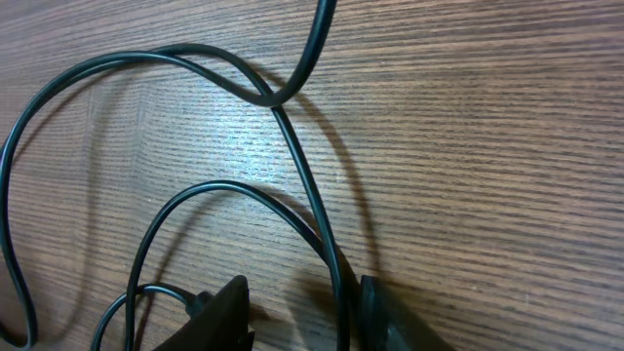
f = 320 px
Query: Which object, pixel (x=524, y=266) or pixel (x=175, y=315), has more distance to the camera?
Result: pixel (x=175, y=315)
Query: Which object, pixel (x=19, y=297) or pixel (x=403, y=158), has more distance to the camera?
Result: pixel (x=19, y=297)
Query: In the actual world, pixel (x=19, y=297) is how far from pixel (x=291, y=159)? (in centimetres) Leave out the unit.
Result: 16.4
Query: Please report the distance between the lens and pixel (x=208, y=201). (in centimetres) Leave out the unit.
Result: 12.6
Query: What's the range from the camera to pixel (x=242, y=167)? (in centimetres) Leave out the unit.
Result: 12.1
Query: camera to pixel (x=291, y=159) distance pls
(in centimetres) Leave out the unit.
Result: 11.4
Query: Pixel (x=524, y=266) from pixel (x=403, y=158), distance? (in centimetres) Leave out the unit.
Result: 4.4
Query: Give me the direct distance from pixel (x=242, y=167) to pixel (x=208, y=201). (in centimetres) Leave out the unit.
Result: 2.1
